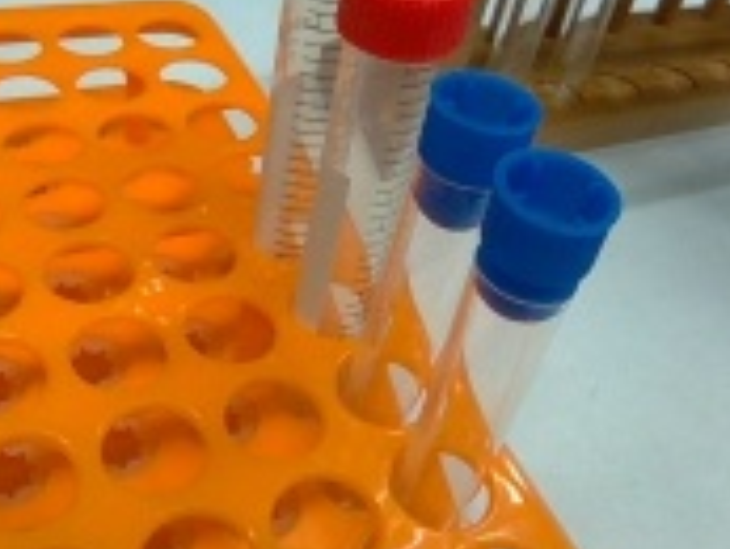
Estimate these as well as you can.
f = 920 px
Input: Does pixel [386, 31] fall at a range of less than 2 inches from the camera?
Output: no
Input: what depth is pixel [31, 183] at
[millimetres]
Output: The depth is 200 millimetres.
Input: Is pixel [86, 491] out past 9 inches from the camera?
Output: no
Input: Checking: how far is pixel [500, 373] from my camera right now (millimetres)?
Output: 138 millimetres or so.
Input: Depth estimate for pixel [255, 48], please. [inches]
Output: Around 14.0 inches.
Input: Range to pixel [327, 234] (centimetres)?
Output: It's about 17.1 centimetres away.
